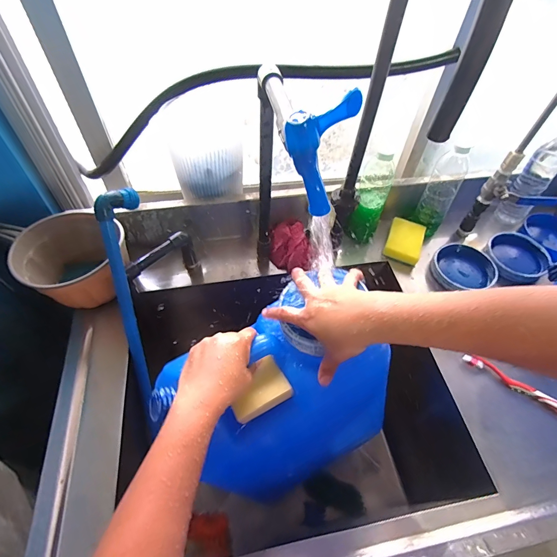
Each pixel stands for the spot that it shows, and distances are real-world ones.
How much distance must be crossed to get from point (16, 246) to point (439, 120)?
2.087ft

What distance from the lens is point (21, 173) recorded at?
552 mm

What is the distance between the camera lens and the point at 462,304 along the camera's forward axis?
285mm

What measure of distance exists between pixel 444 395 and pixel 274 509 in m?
0.506

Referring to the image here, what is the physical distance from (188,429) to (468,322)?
27.5 centimetres

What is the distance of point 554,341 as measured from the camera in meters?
0.247

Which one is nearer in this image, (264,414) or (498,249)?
(264,414)

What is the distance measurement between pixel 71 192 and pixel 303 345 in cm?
56.7

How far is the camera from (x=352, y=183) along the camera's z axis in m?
0.568

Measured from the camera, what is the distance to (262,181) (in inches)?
20.96

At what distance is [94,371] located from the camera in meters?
0.542

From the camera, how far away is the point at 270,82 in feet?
1.246

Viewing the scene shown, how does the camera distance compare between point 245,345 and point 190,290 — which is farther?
point 190,290

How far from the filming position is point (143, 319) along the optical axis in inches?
26.18

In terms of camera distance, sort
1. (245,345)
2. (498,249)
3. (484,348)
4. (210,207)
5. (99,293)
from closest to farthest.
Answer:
(484,348)
(245,345)
(99,293)
(210,207)
(498,249)

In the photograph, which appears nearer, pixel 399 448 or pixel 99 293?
pixel 99 293

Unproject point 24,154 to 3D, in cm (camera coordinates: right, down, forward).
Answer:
(-42.0, -20.6, 54.7)

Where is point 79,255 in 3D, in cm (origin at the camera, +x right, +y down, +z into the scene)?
(-38.3, -4.4, 63.5)

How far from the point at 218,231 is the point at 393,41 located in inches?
17.28

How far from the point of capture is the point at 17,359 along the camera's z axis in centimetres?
67.5

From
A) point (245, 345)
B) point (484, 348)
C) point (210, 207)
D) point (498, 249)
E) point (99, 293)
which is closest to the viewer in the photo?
point (484, 348)

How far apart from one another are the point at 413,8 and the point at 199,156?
1.299 feet

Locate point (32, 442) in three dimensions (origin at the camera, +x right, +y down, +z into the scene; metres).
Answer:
(-0.462, 0.307, 0.621)
